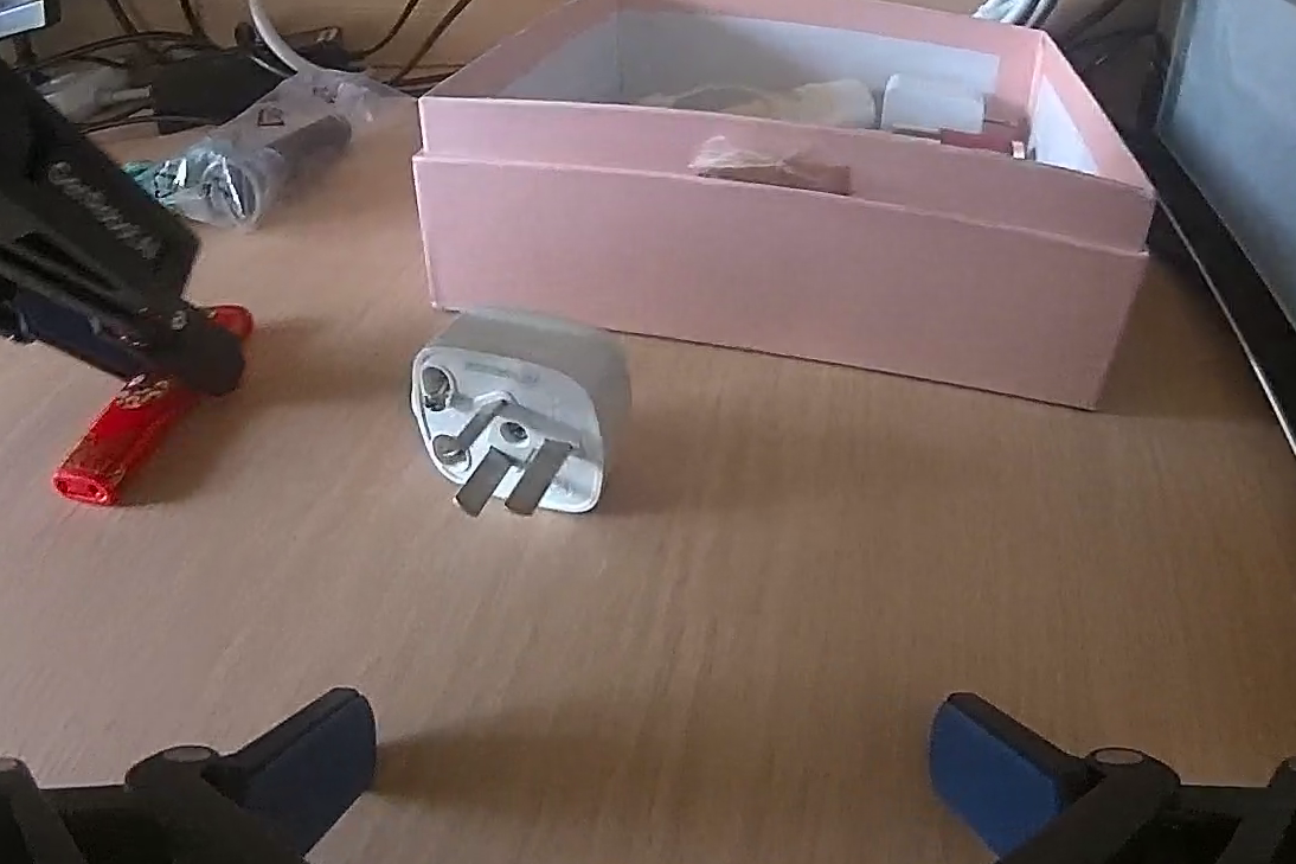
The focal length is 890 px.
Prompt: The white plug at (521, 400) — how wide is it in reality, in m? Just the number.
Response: 0.047

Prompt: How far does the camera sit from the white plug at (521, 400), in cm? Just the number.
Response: 18.0

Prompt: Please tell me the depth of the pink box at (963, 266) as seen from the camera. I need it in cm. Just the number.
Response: 21.0

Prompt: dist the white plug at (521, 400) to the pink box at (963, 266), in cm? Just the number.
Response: 11.7

